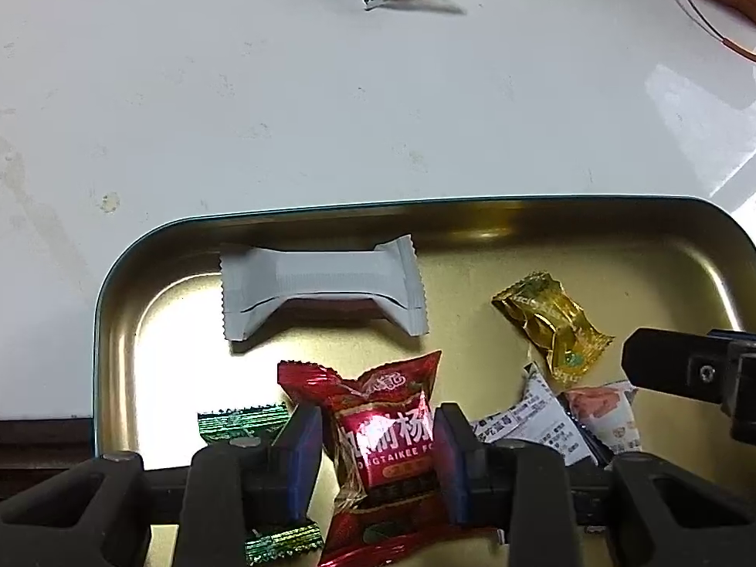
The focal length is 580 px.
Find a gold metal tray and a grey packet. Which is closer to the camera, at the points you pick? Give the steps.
Gold metal tray: pixel (668, 235), depth ≈ 28.2 cm
Grey packet: pixel (323, 292), depth ≈ 21.8 cm
Depths: 21.8 < 28.2
Answer: grey packet
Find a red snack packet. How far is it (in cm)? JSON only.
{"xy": [386, 460], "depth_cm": 18.0}
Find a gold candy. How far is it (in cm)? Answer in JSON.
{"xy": [551, 327], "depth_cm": 23.7}
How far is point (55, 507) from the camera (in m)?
0.078
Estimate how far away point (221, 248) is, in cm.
22.6
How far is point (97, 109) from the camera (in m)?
0.271
